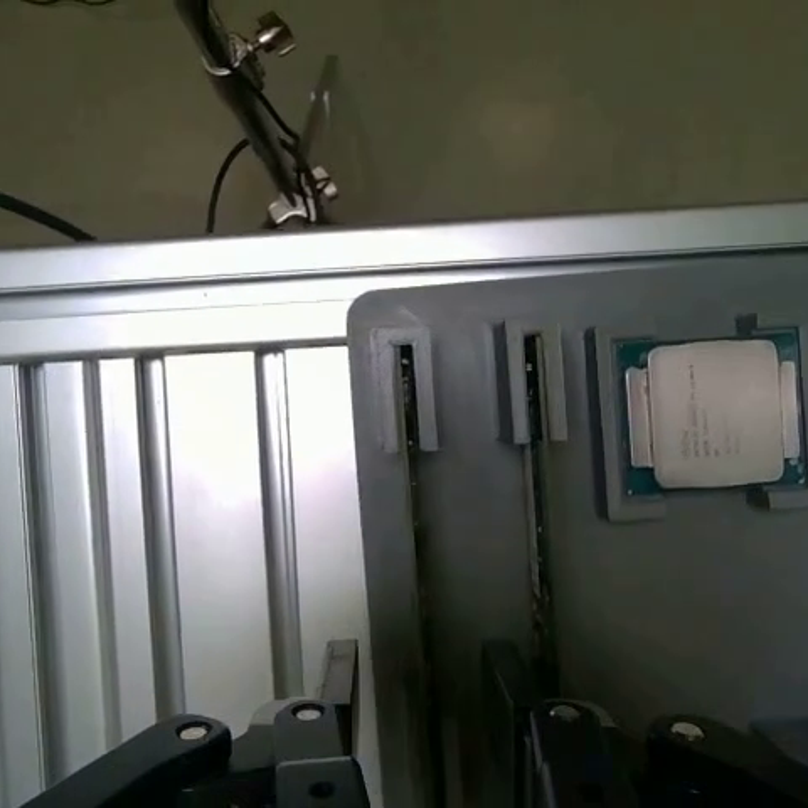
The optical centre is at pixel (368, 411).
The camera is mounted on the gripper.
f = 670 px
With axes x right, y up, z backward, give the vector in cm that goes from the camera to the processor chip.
9.8, -0.1, -19.0
